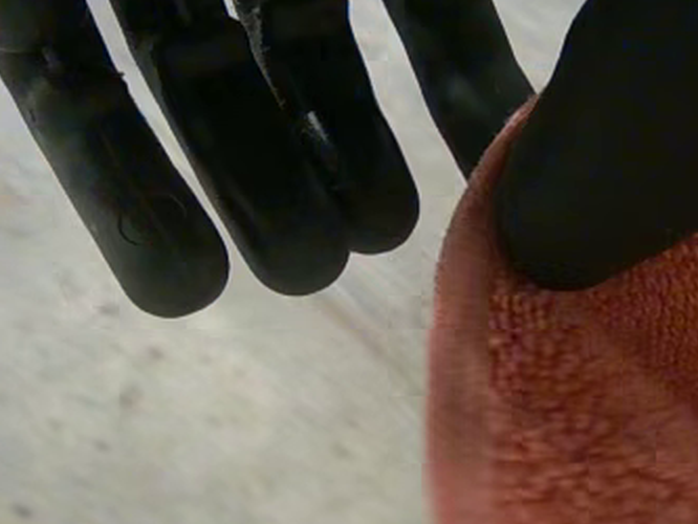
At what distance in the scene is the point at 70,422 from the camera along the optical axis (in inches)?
24.29

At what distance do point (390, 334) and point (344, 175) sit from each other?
498 mm

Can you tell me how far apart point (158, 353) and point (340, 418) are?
0.16m

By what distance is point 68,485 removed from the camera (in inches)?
23.04

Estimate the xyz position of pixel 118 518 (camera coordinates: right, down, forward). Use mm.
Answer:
(-158, 177, 565)

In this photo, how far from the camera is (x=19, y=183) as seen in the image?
2.567 ft

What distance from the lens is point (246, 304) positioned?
66.2cm

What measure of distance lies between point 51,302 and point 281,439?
24.1 cm

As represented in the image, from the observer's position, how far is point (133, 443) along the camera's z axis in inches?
23.58

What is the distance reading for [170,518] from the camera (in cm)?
56.0

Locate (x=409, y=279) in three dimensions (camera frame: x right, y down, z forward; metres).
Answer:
(0.049, 0.015, 0.663)

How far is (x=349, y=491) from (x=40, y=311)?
30.7 centimetres

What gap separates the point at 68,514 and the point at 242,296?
20.7 cm

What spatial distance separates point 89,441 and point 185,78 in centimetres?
52.8

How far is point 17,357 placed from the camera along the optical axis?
660mm

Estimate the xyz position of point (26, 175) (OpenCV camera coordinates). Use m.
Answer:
(-0.301, -0.081, 0.787)

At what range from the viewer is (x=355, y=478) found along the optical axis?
1.840 feet

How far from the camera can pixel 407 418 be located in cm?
58.7
